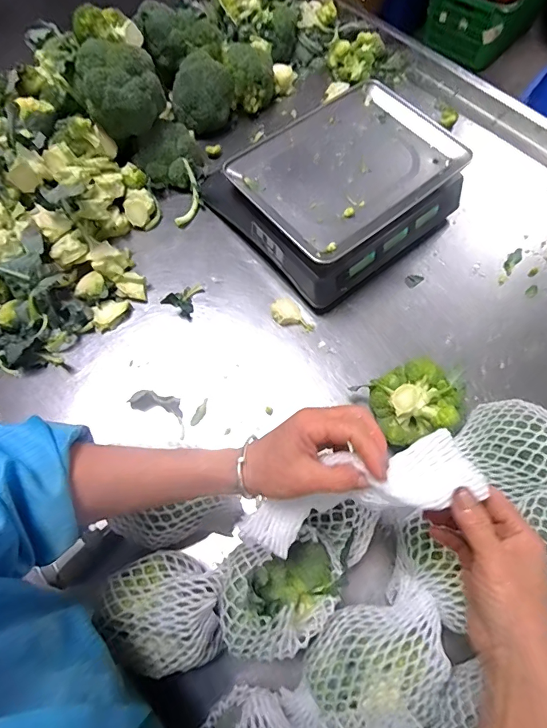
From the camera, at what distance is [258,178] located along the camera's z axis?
0.650 metres

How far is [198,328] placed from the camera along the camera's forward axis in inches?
26.54

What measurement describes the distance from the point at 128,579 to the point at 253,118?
33.37 inches

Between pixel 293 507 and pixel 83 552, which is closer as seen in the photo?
pixel 293 507

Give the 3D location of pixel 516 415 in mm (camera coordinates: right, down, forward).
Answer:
(287, 61, 503)

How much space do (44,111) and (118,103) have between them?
0.428 ft

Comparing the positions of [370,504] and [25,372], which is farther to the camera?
[25,372]

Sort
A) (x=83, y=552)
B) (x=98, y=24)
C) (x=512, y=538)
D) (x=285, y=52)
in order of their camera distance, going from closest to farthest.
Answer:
1. (x=512, y=538)
2. (x=83, y=552)
3. (x=98, y=24)
4. (x=285, y=52)

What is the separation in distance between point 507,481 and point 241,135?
77.7 cm

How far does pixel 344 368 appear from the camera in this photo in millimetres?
643

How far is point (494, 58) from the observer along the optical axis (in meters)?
2.097

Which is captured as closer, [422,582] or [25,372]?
[422,582]

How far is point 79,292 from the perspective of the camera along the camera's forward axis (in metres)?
0.664

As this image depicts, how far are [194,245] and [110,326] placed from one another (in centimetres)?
20.5

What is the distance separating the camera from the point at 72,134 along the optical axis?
27.17 inches

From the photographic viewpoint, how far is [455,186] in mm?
692

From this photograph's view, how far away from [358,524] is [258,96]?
797 millimetres

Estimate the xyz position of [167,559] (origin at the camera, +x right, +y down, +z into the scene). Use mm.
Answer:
(-115, 212, 462)

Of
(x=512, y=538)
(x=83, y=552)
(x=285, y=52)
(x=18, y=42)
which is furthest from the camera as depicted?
(x=18, y=42)

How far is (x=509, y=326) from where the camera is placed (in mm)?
663

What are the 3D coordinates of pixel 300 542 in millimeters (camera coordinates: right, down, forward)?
(27, 184, 440)

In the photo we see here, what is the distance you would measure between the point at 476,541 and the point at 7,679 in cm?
31.4

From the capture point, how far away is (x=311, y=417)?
13.59 inches
